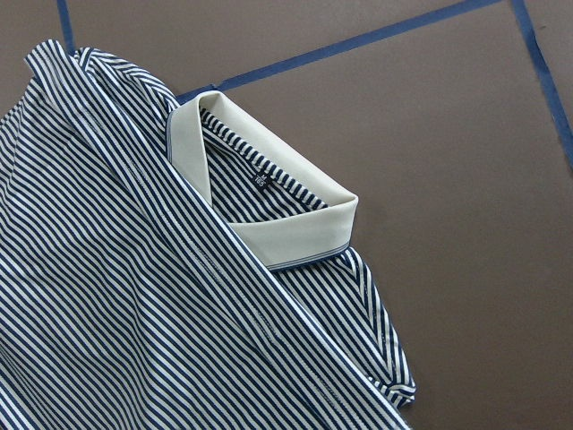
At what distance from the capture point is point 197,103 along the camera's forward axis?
1.069 feet

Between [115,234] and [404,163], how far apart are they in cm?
24.1

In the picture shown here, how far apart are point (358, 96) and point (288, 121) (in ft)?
0.207

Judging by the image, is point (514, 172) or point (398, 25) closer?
point (514, 172)

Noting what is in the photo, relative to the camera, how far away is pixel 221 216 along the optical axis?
335 millimetres

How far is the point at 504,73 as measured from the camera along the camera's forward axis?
0.337 meters

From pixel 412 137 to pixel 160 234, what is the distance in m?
0.218

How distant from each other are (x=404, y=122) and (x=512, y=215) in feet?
0.370

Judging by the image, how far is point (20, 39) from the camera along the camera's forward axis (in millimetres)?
409

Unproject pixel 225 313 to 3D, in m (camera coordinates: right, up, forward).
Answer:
(-0.046, -0.073, 0.303)

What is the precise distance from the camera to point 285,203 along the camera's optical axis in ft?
1.061

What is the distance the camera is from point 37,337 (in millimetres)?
340

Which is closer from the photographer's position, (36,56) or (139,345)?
(139,345)

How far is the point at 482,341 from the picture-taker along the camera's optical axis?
31.7 cm

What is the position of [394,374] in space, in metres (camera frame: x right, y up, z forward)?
(0.079, -0.119, 0.306)

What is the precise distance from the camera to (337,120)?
13.91 inches

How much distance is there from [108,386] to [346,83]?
315 mm

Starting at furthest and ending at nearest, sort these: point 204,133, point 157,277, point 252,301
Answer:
point 204,133 → point 157,277 → point 252,301

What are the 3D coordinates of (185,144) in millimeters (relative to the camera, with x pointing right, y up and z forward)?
(-80, 54, 324)

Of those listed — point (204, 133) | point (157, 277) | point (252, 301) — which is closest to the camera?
point (252, 301)

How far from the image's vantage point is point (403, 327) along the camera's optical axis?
0.327m

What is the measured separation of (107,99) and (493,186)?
32.1cm

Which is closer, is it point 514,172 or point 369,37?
point 514,172
